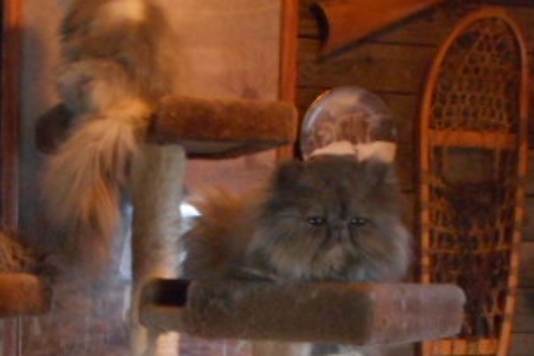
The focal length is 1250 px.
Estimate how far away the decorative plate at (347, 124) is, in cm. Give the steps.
Endpoints: (301, 123), (395, 123)
Physical size ≈ 18.8 cm
Apparent size = 395 − 301 = 94 px
Depth = focal length × physical size ÷ apparent size = 1250 × 18.8 ÷ 94 = 250.0 cm
